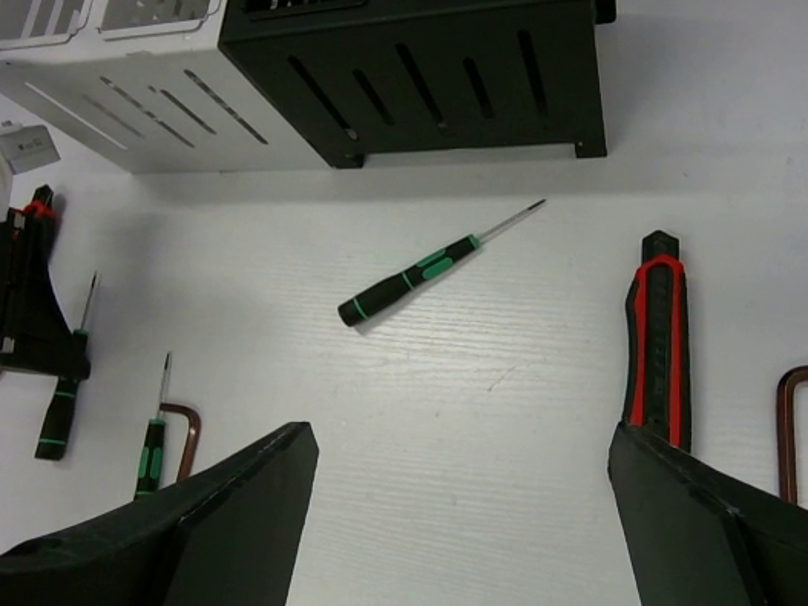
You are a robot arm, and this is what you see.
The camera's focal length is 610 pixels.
**Question:** If you pan a magnifier upward starting at the photo's bottom edge, which of the green screwdriver at [388, 292] or the red-and-black utility knife at [656, 399] does it pass over first? Format: JSON
**Answer:** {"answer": "the red-and-black utility knife"}

**Question:** Could the gripper sweep through the whole right half of the photo and hit the red-and-black utility knife at [656, 399]? Format: JSON
**Answer:** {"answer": "yes"}

**Question:** Quick one, camera's view: which side of the green screwdriver at [388, 292] is farther from the gripper, right or left? Format: JSON
**Answer:** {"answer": "left"}

**Question:** Pick the item nearer the photo's right edge: the green screwdriver at [388, 292] or the red-and-black utility knife at [656, 399]? Format: JSON
**Answer:** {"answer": "the red-and-black utility knife"}

